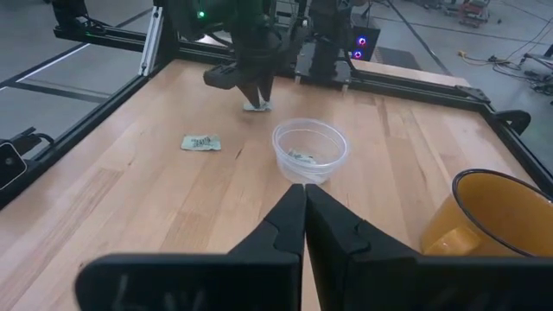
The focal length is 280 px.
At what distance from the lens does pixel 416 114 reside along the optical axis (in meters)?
0.589

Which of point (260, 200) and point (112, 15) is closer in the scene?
point (260, 200)

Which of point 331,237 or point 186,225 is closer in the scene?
point 331,237

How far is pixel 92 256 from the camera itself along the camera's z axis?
0.923 ft

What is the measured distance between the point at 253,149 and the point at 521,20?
19.511 ft

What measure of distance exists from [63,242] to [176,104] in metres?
0.290

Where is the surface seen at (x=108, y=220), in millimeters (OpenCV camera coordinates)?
(-188, 73, 314)

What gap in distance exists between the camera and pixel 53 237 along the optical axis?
292mm

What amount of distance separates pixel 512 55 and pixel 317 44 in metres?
4.668

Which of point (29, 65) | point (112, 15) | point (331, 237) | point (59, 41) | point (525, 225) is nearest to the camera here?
point (331, 237)

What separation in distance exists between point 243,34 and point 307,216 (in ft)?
1.258

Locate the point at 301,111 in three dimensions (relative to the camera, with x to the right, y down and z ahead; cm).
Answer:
(4.9, -8.6, 54.3)

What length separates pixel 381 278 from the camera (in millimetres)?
43

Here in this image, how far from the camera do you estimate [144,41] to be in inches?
25.98

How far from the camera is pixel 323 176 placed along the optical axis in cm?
38.1

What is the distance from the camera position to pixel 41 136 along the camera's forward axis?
0.370m

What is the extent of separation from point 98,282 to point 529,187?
393 mm

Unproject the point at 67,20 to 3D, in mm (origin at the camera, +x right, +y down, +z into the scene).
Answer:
(-473, -309, 634)

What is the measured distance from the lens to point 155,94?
0.527 metres

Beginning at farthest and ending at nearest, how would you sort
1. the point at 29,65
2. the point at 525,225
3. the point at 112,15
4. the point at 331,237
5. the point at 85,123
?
the point at 112,15, the point at 29,65, the point at 85,123, the point at 525,225, the point at 331,237

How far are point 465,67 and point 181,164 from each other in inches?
156.60

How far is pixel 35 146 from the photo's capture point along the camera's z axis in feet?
1.212

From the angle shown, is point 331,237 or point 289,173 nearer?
point 331,237
